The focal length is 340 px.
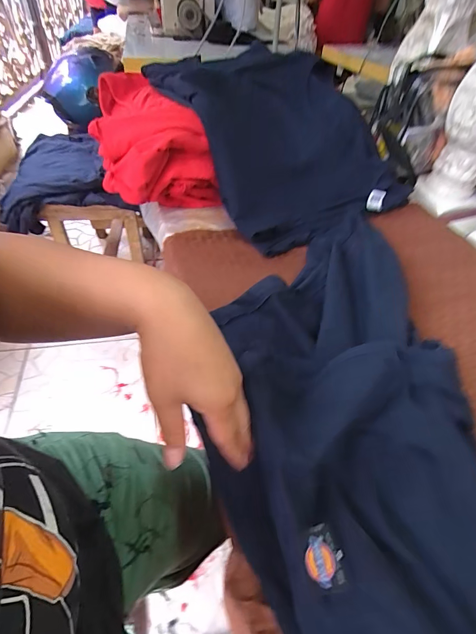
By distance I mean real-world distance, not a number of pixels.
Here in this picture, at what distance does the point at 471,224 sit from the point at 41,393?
1.253m

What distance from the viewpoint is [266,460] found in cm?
27.7

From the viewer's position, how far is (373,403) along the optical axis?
0.974 ft

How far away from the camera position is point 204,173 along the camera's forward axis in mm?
542

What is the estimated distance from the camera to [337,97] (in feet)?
2.058

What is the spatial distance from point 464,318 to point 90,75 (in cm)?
121.6

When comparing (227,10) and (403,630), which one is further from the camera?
(227,10)

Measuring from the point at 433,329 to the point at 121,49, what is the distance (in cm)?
149.2

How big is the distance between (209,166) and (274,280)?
263 mm

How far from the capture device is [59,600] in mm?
217

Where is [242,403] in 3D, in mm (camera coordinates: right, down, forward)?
(4, 66, 256)

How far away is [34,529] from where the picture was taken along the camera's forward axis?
0.228 meters

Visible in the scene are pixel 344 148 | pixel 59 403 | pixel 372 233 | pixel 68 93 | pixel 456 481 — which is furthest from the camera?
pixel 68 93

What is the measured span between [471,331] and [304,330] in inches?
8.96

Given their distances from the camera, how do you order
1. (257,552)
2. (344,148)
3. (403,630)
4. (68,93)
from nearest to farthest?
(403,630) < (257,552) < (344,148) < (68,93)

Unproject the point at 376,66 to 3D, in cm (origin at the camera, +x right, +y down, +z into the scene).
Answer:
(45.6, -82.5, 110.9)

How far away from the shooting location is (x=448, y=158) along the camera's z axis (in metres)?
0.678

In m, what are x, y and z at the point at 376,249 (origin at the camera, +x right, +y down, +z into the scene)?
(0.197, -0.097, 0.482)

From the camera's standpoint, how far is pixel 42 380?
1.105 metres

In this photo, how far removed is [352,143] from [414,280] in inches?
12.53

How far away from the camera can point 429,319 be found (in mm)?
448

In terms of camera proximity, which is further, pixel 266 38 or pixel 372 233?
pixel 266 38
